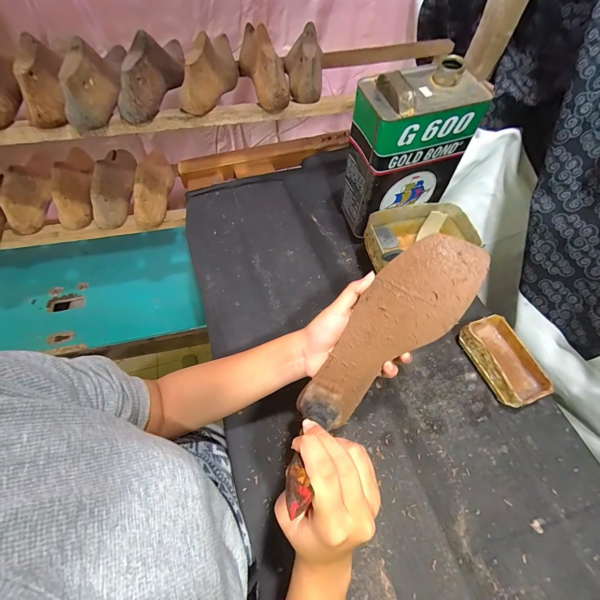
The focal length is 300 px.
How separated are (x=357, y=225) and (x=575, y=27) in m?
0.45

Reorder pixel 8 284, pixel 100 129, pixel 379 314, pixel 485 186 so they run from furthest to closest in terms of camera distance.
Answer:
pixel 8 284 → pixel 485 186 → pixel 100 129 → pixel 379 314

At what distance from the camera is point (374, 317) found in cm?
31.6

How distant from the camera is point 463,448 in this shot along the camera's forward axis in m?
0.43

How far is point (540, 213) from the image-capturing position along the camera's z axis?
1.763 ft

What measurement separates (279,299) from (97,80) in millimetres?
425

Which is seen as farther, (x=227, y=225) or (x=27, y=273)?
(x=27, y=273)

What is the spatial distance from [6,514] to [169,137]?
1.00 m

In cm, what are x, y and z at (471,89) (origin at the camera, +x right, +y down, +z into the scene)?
(23.9, -29.2, 42.1)

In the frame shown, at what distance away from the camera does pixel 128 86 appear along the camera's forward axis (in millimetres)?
428

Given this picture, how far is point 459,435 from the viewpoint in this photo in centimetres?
44.1

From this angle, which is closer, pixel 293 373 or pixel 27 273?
pixel 293 373

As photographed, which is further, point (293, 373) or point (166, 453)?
point (293, 373)

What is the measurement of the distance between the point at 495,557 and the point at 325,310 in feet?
1.24

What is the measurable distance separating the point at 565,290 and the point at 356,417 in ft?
1.44

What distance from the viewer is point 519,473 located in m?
0.40

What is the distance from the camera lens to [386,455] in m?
0.41

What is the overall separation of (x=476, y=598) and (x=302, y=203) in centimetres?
66.7

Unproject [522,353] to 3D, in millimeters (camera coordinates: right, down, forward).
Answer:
(330, 80, 451)

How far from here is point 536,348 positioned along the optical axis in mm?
594

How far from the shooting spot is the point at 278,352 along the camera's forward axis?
0.34 m

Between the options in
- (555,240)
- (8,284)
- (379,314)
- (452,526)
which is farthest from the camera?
(8,284)

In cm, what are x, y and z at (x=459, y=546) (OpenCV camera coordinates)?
(19.4, 30.0, 36.9)
